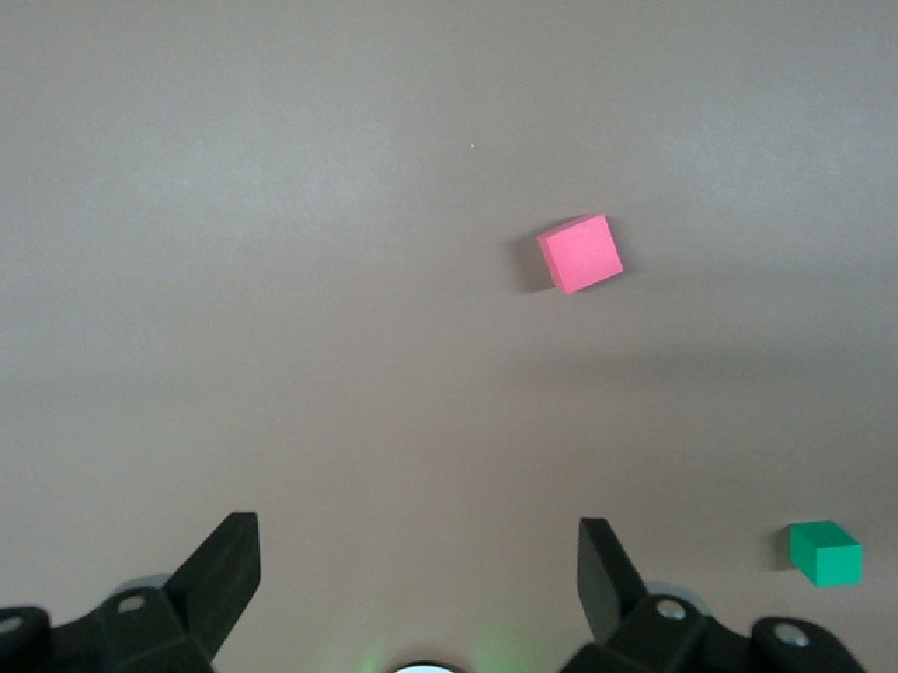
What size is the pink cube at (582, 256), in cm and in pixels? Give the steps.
Actual span ≈ 6.5 cm
Opposite edges: (568, 221), (593, 284)
Span in the image = sqrt((593 - 568)^2 + (284 - 221)^2) = 68 px
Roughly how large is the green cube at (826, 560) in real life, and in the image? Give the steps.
Actual span ≈ 7.4 cm
Opposite edges: (826, 520), (826, 586)
Span in the image = 586 - 520 = 66 px
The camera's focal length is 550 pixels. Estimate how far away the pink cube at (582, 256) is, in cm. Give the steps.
Distance from the camera = focal length * actual span / span in the image = 550 * 6.5 / 68 = 52.6 cm
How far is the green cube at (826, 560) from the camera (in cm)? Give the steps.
Distance from the camera = focal length * actual span / span in the image = 550 * 7.4 / 66 = 61.7 cm
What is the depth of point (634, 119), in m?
0.549
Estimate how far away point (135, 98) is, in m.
0.553
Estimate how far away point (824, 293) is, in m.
0.584
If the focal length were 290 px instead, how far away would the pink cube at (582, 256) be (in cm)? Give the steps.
Distance from the camera = focal length * actual span / span in the image = 290 * 6.5 / 68 = 27.7 cm
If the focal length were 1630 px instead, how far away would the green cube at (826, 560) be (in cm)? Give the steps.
Distance from the camera = focal length * actual span / span in the image = 1630 * 7.4 / 66 = 182.8 cm
